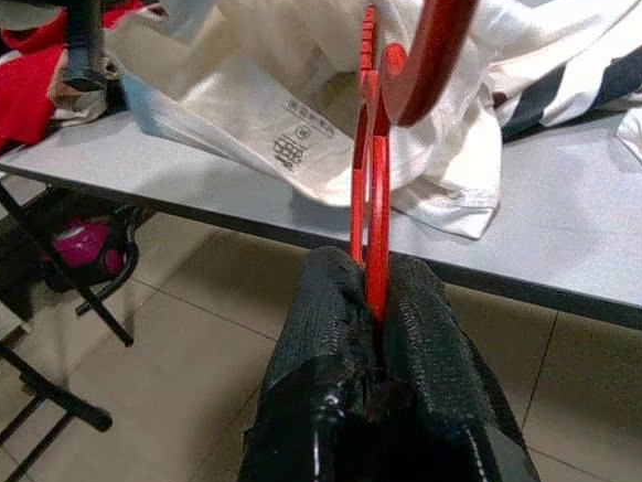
[request] Tell me: the spot at 638,324 or the spot at 202,65, which is nearer the camera?
[reply] the spot at 638,324
[request] In the actual world, the spot at 202,65 is how far from the spot at 21,99 (m)?
[reply] 0.554 metres
[request] How far into the scene is the spot at 375,372, counting from the camera (m)?
[reply] 0.063 metres
[request] What's the as-the-crow-flies distance from the spot at 74,445 to the spot at 375,372 (m)?
[reply] 1.320 metres
[request] Find out if the spot at 21,99 is farther than 0.3 metres from the camera
[reply] yes
[request] Along the viewing direction, how far away is the spot at 172,8 (m)?
[reply] 0.209 metres
